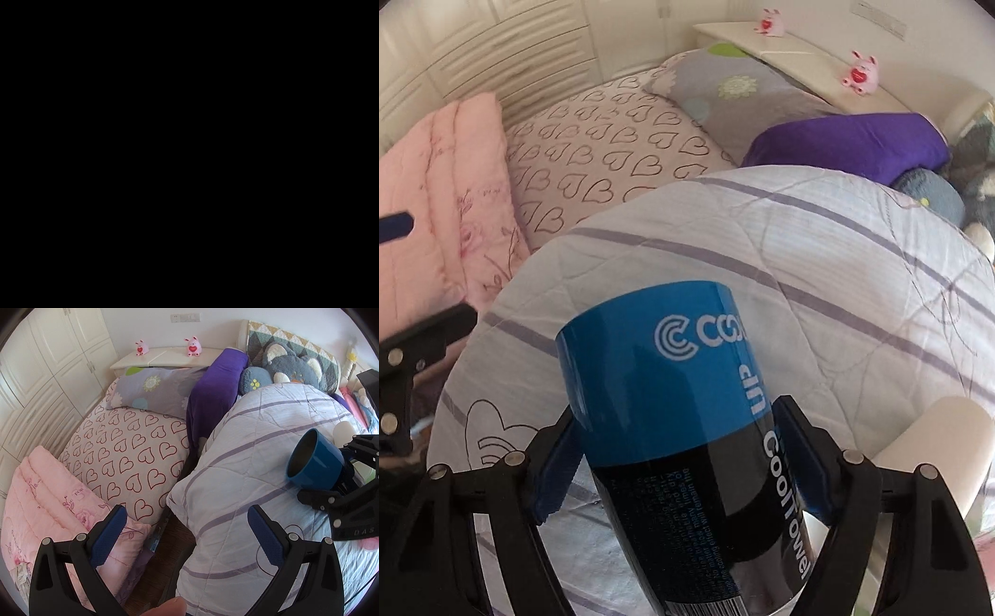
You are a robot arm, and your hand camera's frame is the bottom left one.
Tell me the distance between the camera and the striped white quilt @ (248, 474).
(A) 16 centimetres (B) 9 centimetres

(A)

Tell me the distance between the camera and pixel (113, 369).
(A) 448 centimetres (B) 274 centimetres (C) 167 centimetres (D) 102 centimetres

(D)

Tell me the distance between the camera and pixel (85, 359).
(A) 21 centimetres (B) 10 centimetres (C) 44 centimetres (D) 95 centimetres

(D)

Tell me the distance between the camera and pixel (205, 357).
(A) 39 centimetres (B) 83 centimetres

(B)

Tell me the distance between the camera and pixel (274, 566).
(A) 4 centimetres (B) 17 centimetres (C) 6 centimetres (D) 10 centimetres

(D)

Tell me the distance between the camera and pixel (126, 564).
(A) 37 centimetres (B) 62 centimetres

(A)

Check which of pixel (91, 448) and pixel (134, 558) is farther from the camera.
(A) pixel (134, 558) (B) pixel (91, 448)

(B)

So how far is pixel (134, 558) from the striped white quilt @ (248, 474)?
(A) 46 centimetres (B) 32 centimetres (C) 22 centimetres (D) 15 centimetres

(A)

